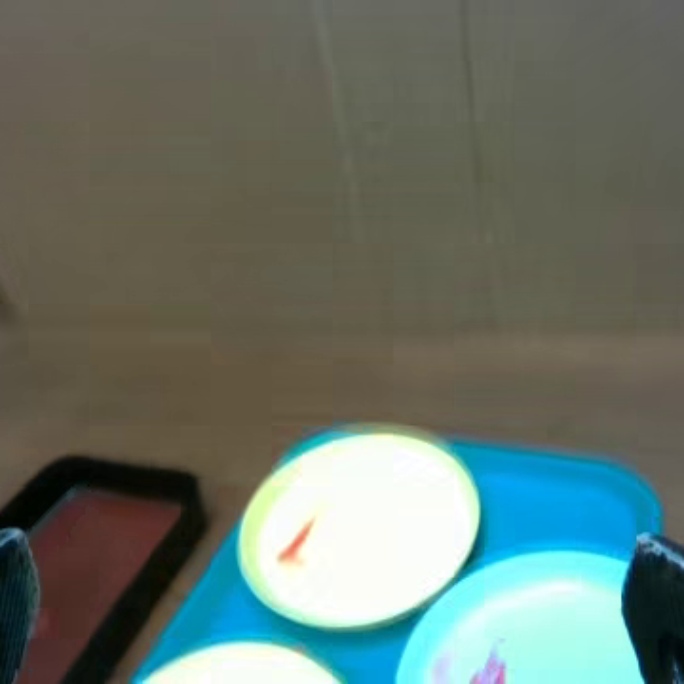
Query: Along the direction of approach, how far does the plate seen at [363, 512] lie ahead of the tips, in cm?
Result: 32 cm.
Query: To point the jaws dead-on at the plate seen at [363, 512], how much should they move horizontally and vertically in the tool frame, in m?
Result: Right 0.03 m; down 0.26 m.
